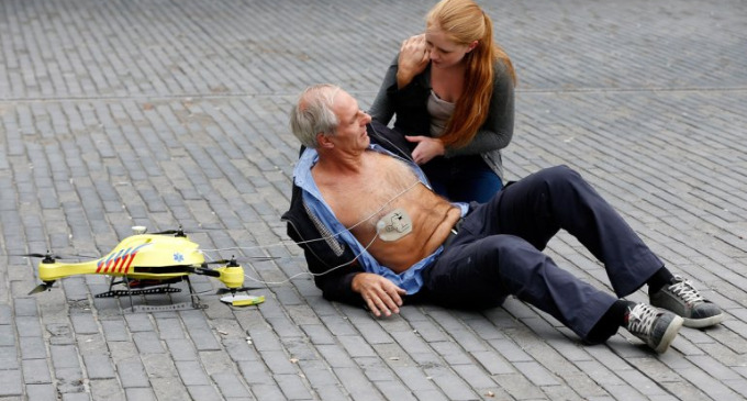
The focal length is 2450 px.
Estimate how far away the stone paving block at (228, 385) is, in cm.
922.8
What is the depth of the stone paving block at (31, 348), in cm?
991.0
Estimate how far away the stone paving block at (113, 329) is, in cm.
1031.3
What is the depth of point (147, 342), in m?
10.079
